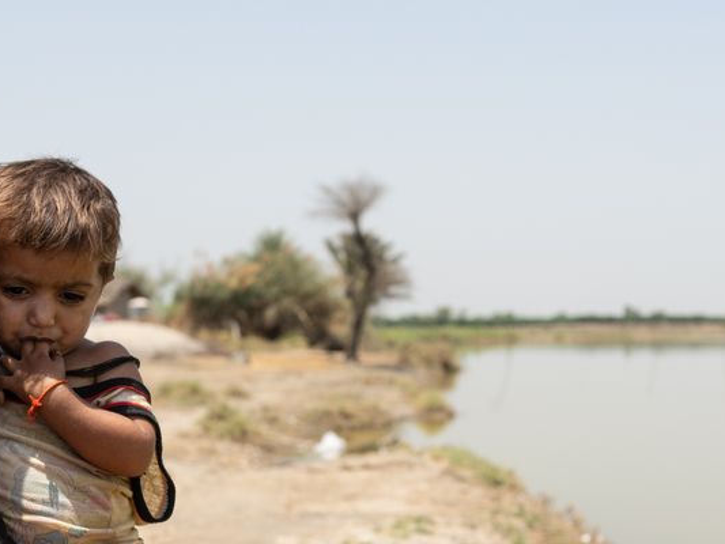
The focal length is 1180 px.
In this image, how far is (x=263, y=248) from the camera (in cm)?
3562

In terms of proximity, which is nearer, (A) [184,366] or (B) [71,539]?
(B) [71,539]

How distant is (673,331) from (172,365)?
57.7 meters

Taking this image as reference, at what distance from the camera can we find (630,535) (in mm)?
10350

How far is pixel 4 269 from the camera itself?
5.92ft

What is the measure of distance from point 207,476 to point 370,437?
5181 millimetres

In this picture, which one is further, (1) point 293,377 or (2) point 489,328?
(2) point 489,328

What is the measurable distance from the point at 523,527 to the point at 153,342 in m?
14.0

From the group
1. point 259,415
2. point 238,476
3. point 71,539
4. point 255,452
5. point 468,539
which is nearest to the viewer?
point 71,539

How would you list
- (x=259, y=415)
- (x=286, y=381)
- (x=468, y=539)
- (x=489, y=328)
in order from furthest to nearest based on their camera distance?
1. (x=489, y=328)
2. (x=286, y=381)
3. (x=259, y=415)
4. (x=468, y=539)

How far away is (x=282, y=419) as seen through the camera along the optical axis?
15.4 m

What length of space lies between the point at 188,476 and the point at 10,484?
8.89m

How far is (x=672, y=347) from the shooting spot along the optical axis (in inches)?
2136

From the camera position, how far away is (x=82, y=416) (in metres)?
1.74

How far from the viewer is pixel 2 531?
1697mm

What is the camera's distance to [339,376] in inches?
857

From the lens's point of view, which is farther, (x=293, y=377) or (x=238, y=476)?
(x=293, y=377)

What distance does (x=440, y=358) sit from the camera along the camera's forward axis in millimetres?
30516

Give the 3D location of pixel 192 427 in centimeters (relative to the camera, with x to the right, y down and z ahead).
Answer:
(-191, 175, 1334)

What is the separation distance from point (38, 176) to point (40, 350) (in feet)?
0.87

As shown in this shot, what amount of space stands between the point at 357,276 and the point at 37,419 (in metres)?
28.1

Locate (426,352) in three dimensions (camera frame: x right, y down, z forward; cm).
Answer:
(164, 207, 3024)

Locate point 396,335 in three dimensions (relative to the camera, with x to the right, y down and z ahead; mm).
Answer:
(1541, 2867, 53512)
